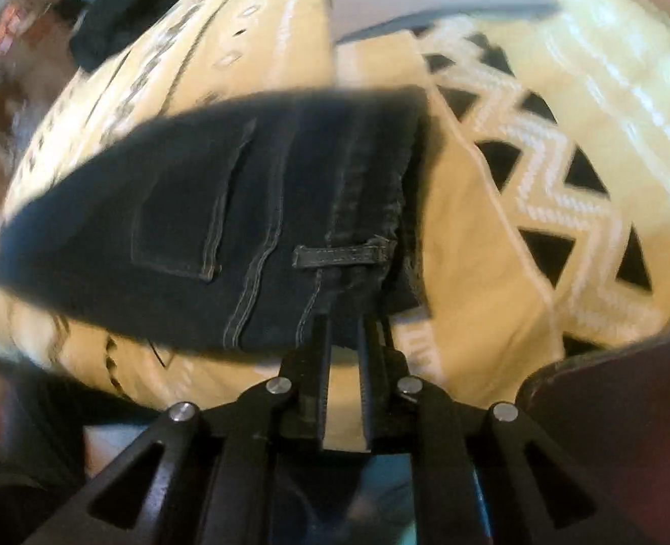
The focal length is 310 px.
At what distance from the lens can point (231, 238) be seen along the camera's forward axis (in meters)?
0.205

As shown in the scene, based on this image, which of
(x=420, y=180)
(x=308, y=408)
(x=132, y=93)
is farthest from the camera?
(x=132, y=93)

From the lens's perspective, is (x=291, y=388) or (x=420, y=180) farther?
(x=420, y=180)

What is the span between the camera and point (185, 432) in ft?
0.196

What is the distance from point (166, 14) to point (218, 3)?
0.330 metres

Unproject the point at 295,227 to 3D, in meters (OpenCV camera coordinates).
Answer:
(-0.025, -0.028, 0.192)

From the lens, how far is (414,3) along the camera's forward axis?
272 millimetres

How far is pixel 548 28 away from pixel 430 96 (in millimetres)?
199

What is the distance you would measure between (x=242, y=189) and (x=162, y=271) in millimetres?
89

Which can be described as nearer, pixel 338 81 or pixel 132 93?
pixel 338 81

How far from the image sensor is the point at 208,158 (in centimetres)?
23.3

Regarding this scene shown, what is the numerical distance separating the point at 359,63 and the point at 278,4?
1.026 feet

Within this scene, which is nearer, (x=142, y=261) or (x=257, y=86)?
(x=142, y=261)

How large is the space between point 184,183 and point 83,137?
491mm

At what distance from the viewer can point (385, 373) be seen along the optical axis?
8.6cm

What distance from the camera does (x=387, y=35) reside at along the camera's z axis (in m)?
0.269

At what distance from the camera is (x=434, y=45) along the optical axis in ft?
0.805

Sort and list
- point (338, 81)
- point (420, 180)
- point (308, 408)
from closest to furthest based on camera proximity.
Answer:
point (308, 408) → point (420, 180) → point (338, 81)

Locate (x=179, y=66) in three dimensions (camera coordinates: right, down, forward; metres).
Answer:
(-0.274, -0.351, 0.404)

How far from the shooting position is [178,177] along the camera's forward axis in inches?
9.32

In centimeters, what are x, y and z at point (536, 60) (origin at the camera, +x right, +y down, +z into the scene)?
(19.6, -20.1, 20.2)

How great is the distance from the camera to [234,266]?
19.8 cm

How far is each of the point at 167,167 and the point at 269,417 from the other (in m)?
0.261
